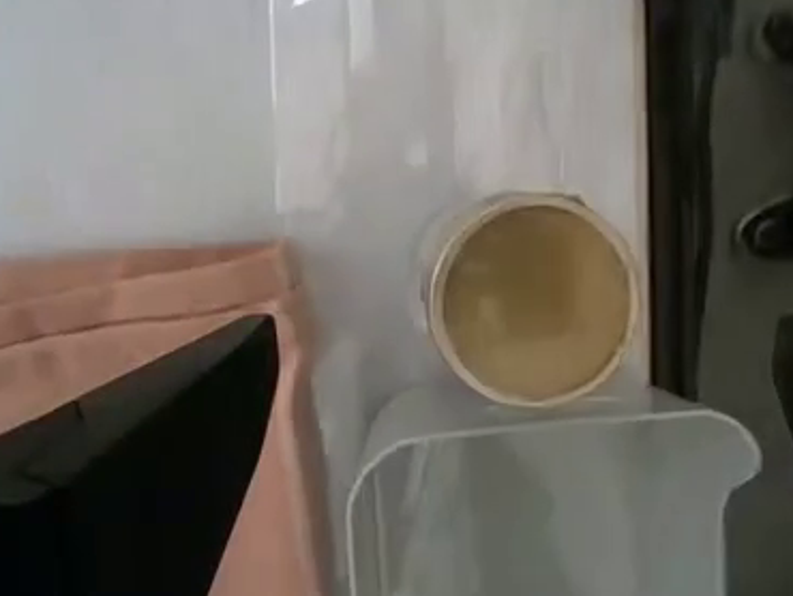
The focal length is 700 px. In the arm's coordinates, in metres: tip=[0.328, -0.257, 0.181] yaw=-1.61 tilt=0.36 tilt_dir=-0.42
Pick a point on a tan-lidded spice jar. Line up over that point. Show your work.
Tan-lidded spice jar: pixel (534, 301)
Going straight down, the gripper lands at: (469, 295)
Error right in the picture ≈ 0.017 m
Error up in the picture ≈ -0.002 m
Picture right, in the arm's axes = (cos(yaw), sin(yaw)) = (cos(-1.61), sin(-1.61)) = (-0.039, -0.999)
Picture up, in the arm's axes = (-sin(yaw), cos(yaw)) = (0.999, -0.039)
Move = error right · picture right + error up · picture up = 0.017 · (-0.039, -0.999) + (-0.002) · (0.999, -0.039) = (-0.003, -0.017) m
Target = tip + move = (0.328, -0.257) + (-0.003, -0.017) = (0.325, -0.274) m
Length of the move = √((-0.003)² + (-0.017)²) = 0.017 m
Lined up before moving (within 0.02 m)? 0.017 < 0.02, so yes
